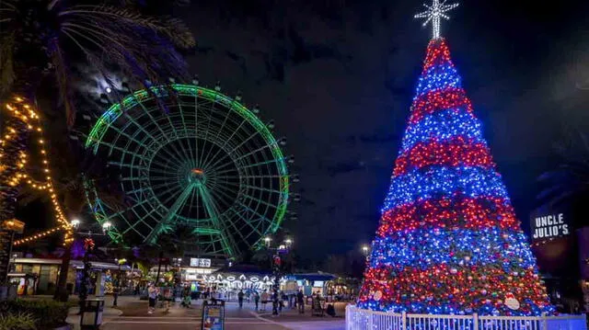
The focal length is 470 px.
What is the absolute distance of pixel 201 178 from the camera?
3847 cm

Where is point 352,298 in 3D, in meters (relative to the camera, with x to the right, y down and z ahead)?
(6.65, 15.19, 53.25)

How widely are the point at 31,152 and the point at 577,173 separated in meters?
27.4

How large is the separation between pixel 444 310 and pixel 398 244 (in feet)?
6.82

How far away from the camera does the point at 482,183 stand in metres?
12.2

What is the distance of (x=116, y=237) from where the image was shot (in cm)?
3816

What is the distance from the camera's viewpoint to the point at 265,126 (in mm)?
37781

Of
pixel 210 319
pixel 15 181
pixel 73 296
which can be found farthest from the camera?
pixel 73 296

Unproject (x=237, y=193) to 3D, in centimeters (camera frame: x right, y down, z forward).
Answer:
(-479, 242, 3962)

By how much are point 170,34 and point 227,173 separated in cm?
3044

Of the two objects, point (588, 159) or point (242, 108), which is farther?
point (242, 108)

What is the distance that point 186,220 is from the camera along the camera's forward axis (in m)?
40.1

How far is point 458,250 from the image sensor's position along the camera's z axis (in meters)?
11.5

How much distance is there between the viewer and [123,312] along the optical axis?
2338cm

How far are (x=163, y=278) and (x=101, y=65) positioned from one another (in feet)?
138

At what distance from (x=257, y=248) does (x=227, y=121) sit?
37.0 feet

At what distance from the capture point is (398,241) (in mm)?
12500

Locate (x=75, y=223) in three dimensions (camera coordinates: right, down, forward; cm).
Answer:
(-980, 263, 2089)

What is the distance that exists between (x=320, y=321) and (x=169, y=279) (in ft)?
85.3

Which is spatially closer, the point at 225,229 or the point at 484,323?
the point at 484,323

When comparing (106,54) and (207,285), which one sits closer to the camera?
(106,54)

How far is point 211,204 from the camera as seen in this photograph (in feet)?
129

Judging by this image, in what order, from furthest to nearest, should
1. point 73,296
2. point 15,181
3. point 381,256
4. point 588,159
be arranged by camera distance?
point 73,296
point 588,159
point 381,256
point 15,181
